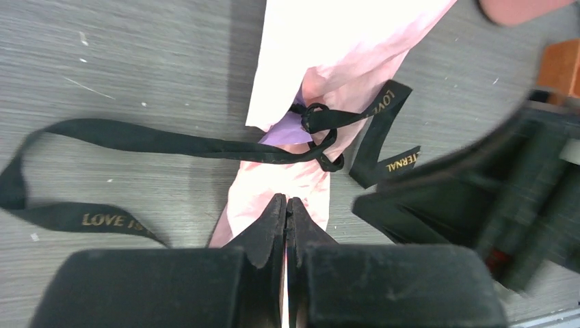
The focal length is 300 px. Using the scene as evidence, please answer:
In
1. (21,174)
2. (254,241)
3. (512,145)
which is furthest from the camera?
(21,174)

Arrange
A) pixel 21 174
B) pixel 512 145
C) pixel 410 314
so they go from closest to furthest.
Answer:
pixel 410 314 → pixel 512 145 → pixel 21 174

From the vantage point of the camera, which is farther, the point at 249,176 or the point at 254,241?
the point at 249,176

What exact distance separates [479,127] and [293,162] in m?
0.333

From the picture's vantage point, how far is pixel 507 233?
13.8 centimetres

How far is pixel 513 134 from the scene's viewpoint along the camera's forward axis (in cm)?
12.6

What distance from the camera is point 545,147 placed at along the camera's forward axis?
116 mm

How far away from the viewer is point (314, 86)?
25.7cm

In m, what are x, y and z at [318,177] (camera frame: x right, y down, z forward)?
(0.029, 0.012, 0.302)

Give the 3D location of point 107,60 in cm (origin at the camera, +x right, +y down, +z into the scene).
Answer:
(-15.5, -8.9, 24.7)

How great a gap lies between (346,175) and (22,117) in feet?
1.004

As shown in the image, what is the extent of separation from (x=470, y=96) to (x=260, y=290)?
1.578 ft

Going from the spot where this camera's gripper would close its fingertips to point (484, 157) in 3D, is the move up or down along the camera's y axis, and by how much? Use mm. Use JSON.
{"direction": "up", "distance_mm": 22}

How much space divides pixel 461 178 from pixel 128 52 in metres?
0.270

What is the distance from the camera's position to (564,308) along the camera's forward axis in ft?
1.874

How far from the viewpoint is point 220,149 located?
0.281 metres

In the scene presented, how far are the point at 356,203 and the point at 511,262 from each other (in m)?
0.089

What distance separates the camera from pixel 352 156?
0.352 metres

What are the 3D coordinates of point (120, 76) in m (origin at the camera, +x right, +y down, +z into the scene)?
(-0.146, -0.077, 0.252)

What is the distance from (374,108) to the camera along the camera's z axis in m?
0.270

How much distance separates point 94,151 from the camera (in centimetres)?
24.8

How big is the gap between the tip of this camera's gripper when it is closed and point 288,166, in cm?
13.7

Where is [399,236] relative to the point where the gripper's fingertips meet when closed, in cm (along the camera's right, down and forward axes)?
(7.2, 2.7, 3.7)

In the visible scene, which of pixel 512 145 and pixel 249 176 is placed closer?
pixel 512 145

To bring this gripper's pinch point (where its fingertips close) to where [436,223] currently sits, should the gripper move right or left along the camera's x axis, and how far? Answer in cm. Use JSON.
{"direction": "right", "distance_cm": 8.6}

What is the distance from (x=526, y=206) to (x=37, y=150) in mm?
323
